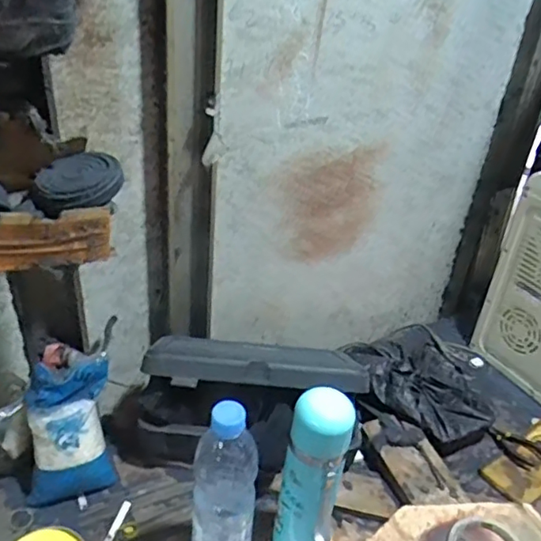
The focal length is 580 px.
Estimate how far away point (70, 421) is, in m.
0.681
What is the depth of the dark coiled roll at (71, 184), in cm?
55.6
